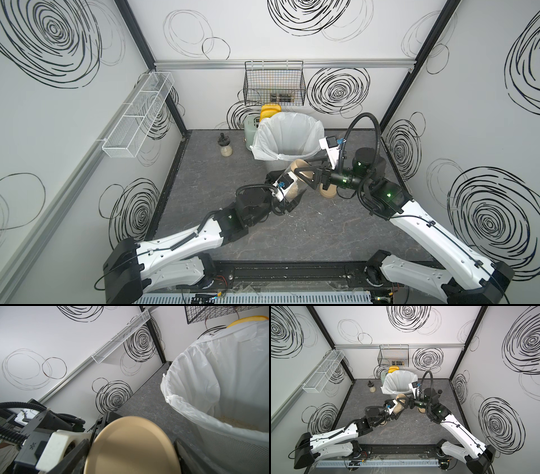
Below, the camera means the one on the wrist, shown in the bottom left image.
How far away does the tan lid seen at (131, 445) sit from the point where this was shot in centimetres? A rough figure will do. Format: JSON
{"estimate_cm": 8}
How far from the camera would you say pixel (93, 415) is in centimetres? A rough figure will do. Format: JSON
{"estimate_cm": 76}
How far does pixel (36, 383) lie from the point of view of this shot in centimetres? A rough figure will do. Format: JSON
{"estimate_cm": 54}
